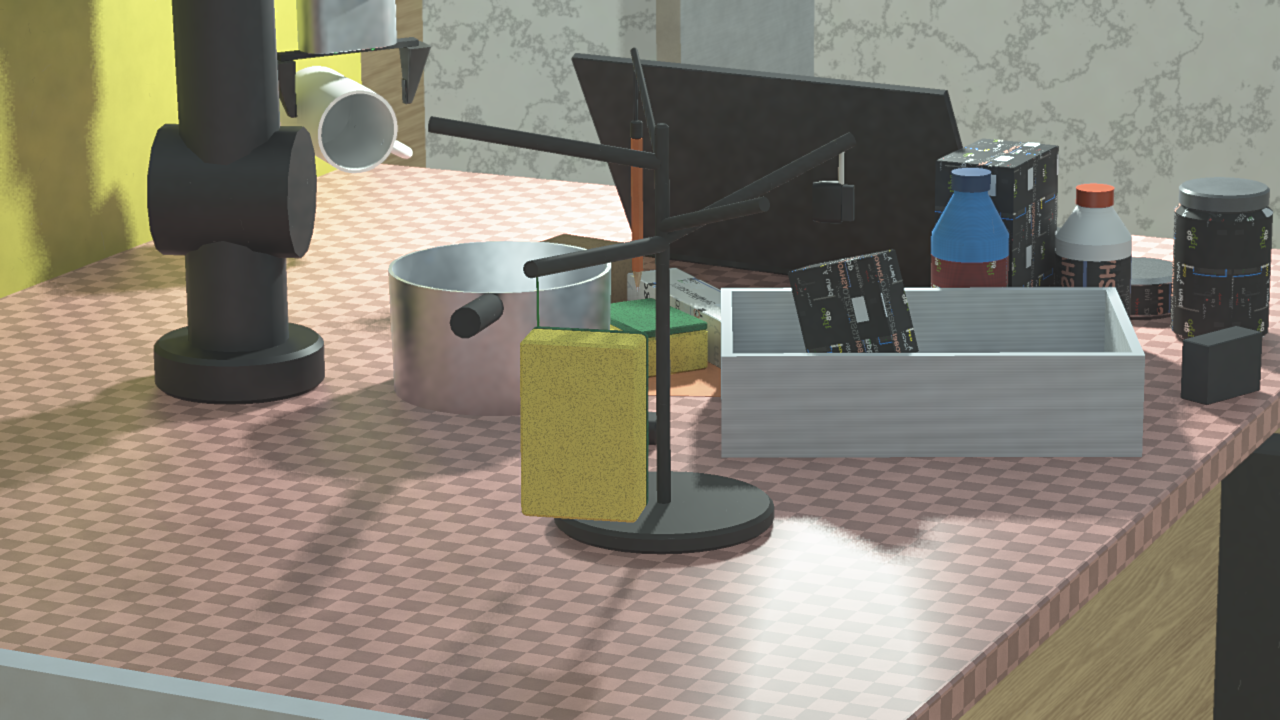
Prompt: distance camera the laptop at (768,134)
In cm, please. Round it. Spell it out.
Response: Three hundred four centimetres.

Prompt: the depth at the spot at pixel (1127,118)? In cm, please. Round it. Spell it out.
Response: Five hundred ninety centimetres.

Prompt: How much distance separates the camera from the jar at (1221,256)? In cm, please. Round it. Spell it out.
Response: Two hundred eighty-eight centimetres.

